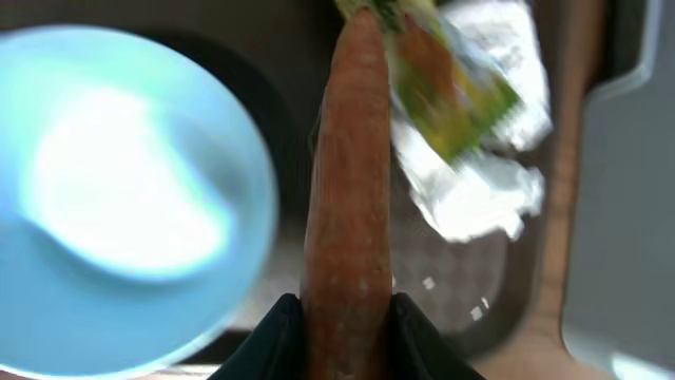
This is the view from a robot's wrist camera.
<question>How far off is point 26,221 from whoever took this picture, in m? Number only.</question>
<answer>0.143</answer>
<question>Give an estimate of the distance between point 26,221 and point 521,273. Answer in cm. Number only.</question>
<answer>24.5</answer>
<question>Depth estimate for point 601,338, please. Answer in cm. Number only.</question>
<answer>18.9</answer>
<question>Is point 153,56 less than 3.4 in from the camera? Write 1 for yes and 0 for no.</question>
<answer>0</answer>
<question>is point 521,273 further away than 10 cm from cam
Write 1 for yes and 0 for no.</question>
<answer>1</answer>
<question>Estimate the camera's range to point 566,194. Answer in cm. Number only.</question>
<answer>21.2</answer>
